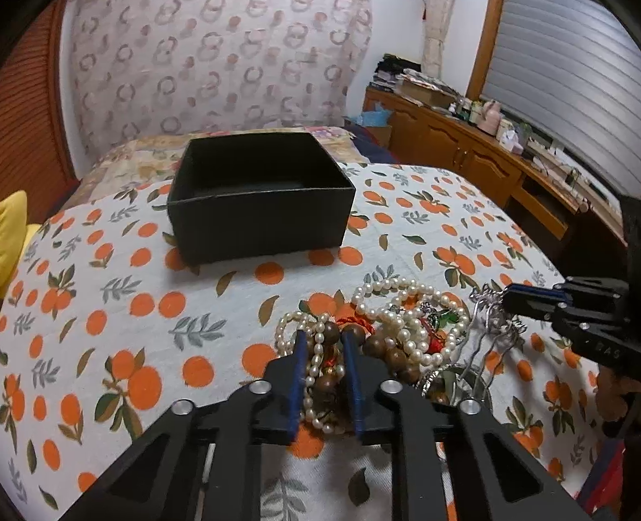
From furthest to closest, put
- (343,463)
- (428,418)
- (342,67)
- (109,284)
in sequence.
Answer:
(342,67)
(109,284)
(343,463)
(428,418)

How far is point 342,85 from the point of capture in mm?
1774

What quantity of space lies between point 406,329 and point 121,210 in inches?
11.56

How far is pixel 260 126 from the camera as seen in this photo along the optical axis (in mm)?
1849

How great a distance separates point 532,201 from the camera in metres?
0.92

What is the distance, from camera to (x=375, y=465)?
10.1 centimetres

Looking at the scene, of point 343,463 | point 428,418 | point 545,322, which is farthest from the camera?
point 545,322

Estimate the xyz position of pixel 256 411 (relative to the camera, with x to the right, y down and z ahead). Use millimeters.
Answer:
(-19, 45, 66)

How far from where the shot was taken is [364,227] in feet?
0.79

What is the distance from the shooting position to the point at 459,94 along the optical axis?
138.8 cm

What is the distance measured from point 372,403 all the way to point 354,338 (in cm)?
4.0

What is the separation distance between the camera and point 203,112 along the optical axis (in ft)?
5.15

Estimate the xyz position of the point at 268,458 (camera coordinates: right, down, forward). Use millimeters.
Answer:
(-27, 98, 99)

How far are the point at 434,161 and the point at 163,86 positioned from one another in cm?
196.0

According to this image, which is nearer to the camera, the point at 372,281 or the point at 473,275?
the point at 372,281

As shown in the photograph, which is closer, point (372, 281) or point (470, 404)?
point (470, 404)

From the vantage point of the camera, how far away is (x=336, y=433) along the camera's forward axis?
10.7 centimetres

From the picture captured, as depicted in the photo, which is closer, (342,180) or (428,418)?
(428,418)

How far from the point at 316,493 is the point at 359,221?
0.22m

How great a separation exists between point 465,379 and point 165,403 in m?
0.19

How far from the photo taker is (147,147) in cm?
93.6

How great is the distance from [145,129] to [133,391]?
6.852 ft

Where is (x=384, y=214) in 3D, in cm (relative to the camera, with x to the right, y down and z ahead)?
(6.7, -4.9, 26.4)
